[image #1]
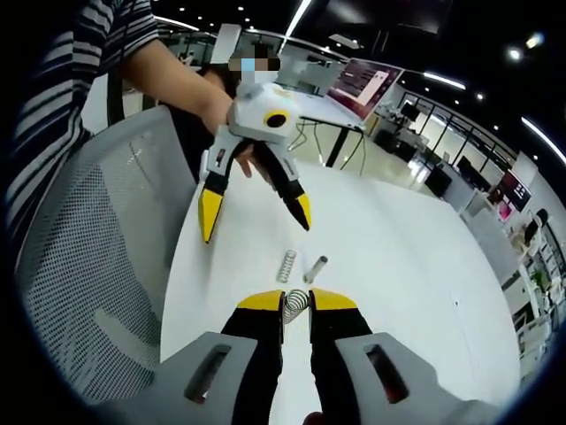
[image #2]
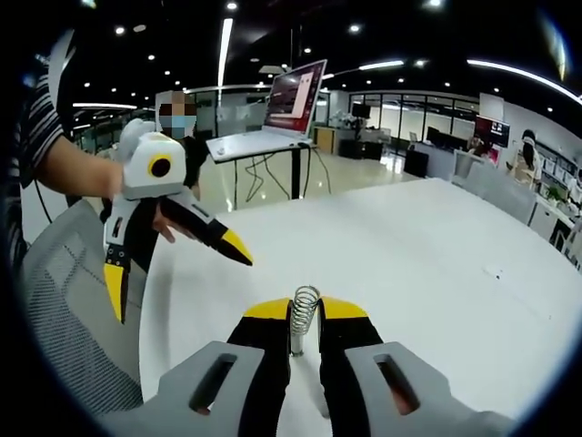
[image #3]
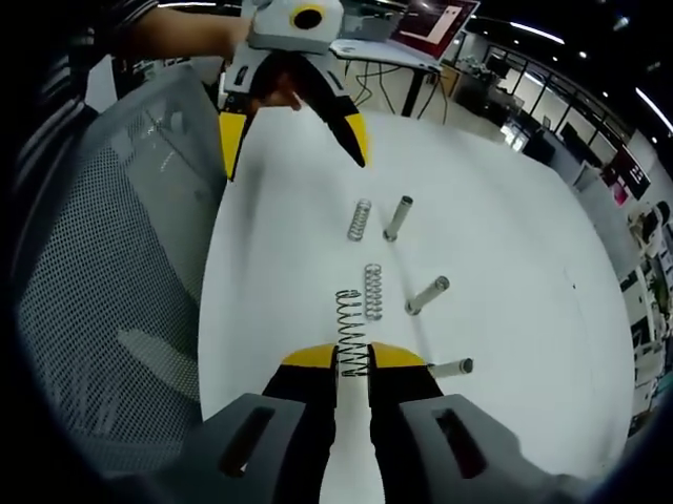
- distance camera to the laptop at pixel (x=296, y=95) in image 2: 0.50m
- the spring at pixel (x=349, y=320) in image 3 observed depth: 0.19m
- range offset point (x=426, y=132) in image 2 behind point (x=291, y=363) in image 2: 3.45m
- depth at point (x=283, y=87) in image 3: 0.17m
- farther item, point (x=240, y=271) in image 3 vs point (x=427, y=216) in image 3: Point (x=427, y=216) in image 3
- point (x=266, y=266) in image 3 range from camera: 0.21m
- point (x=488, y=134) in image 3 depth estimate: 2.68m
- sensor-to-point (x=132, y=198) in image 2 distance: 0.15m
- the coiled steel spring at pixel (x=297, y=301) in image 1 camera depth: 0.12m
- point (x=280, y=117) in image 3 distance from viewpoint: 0.39m
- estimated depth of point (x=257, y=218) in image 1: 0.33m
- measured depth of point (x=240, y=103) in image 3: 0.13m
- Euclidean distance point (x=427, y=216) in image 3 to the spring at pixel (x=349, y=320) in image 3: 0.17m
